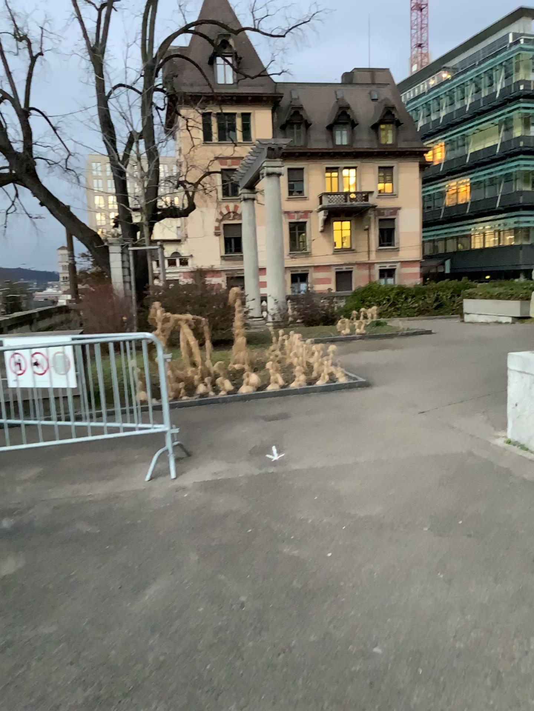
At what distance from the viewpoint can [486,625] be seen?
7.91 feet

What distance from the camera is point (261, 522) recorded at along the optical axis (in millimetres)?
3602

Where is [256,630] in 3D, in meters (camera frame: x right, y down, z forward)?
(-0.04, 1.20, 2.50)

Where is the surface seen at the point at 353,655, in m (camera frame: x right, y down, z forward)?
(0.34, 1.19, 2.28)

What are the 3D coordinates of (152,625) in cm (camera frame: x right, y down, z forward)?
(-50, 122, 260)

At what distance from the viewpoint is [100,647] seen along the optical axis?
2.47 m

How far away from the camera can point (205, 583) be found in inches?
115

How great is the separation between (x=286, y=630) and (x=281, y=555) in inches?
26.5

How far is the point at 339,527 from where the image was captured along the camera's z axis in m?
3.42

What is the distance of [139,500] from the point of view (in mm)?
4133

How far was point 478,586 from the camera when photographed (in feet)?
8.87

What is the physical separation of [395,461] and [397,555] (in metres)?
1.53

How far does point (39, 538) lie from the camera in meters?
3.63

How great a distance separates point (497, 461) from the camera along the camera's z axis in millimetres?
4352

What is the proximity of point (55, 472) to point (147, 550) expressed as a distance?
185 centimetres
